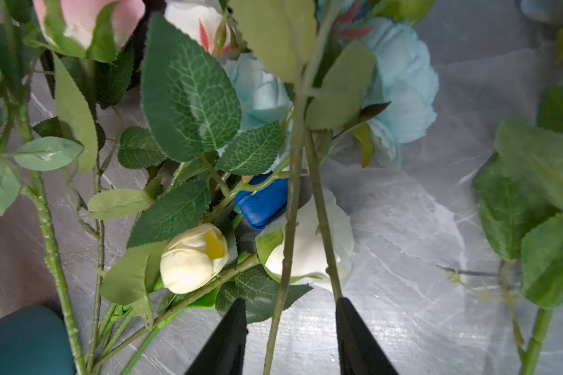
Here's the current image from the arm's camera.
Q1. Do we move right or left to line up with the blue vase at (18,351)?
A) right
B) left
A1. B

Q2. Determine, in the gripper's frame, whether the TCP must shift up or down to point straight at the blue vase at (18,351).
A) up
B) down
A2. B

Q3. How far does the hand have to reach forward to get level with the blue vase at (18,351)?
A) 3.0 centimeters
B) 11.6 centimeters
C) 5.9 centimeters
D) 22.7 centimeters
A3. C

